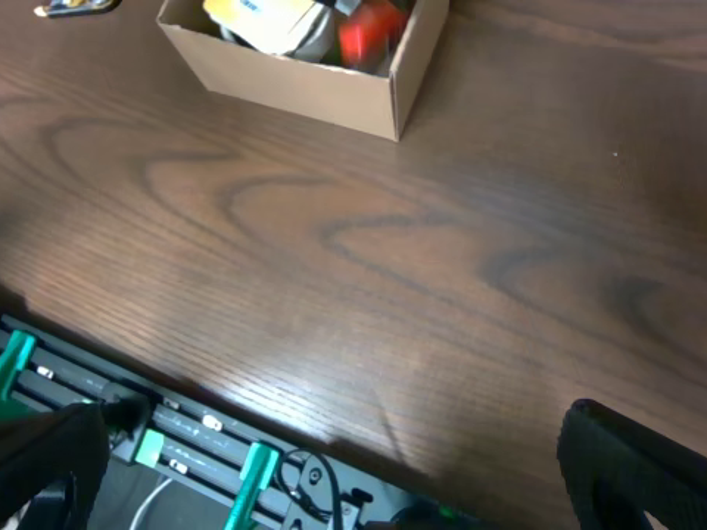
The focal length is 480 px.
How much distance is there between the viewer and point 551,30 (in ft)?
1.370

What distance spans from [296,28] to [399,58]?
0.259 feet

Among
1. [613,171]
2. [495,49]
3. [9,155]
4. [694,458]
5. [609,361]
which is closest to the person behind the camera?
[694,458]

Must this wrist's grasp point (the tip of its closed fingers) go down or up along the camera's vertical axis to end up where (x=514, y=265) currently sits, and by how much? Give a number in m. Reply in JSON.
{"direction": "up", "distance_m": 0.034}

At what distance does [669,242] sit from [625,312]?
0.064 metres

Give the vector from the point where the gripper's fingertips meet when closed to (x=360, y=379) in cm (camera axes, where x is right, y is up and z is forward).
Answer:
(1.0, -5.4, 27.8)

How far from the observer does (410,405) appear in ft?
1.196

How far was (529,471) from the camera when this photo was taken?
0.345 meters

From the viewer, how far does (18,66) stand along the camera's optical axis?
483 mm

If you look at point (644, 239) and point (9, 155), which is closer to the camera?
point (644, 239)

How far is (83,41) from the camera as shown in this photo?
479 millimetres

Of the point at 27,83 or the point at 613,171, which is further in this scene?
the point at 27,83

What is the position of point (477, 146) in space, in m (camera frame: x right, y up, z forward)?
(0.103, 0.099, 0.403)

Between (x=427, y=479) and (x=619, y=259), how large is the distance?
0.218 m

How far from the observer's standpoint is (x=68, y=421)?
8.1 cm

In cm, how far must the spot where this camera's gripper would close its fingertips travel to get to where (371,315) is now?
28.9

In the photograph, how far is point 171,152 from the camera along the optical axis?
43.7 centimetres

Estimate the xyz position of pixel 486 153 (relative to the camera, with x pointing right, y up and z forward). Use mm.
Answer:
(110, 92, 400)

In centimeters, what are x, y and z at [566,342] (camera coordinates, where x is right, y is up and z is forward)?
(15.7, -5.7, 36.1)

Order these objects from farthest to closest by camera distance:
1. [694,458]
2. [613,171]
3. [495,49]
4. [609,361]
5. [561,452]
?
1. [495,49]
2. [613,171]
3. [609,361]
4. [561,452]
5. [694,458]

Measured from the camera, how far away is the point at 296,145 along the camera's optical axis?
423 mm

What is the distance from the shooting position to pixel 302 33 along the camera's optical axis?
33.7cm

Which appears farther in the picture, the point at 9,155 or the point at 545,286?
the point at 9,155

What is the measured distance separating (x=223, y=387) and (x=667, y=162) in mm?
394

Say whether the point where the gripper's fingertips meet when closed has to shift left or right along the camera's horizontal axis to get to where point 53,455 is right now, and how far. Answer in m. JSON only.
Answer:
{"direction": "left", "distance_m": 0.045}

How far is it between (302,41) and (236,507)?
1.080ft

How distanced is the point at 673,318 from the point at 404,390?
0.202 m
